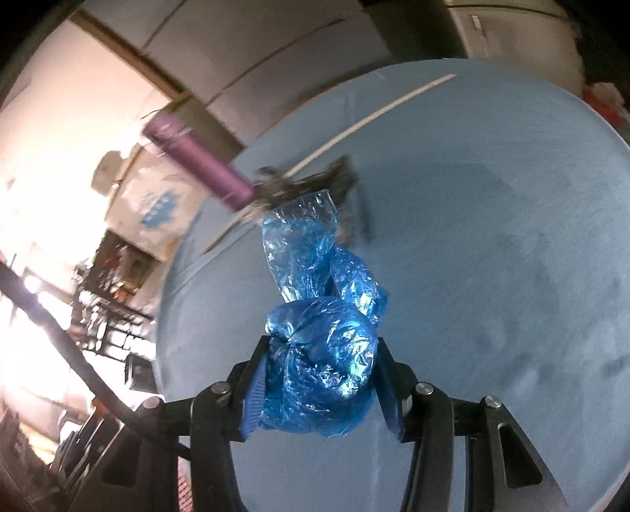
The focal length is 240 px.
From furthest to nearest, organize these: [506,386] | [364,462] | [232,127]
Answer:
[232,127], [364,462], [506,386]

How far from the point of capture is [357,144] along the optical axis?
33.6cm

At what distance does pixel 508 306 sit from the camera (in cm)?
15.2

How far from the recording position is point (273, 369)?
9.6cm

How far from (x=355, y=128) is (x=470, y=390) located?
41.4 centimetres

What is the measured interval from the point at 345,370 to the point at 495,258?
17.7 centimetres

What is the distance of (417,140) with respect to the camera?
0.277 meters

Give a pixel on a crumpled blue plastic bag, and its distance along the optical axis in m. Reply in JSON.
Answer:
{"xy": [319, 366], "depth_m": 0.090}

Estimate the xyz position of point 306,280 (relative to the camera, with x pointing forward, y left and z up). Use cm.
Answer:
(13.6, 0.6, -0.1)

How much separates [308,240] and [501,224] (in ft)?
0.609

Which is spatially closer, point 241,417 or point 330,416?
point 241,417

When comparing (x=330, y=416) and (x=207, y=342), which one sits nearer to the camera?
(x=330, y=416)

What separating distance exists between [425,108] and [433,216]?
0.238m

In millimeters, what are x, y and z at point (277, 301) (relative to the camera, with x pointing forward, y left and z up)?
(284, 46, -28)

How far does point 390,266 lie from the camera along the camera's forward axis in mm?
225

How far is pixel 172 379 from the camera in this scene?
0.346 meters

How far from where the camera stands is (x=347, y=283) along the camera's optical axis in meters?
0.127

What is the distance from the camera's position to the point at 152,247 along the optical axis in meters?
1.444
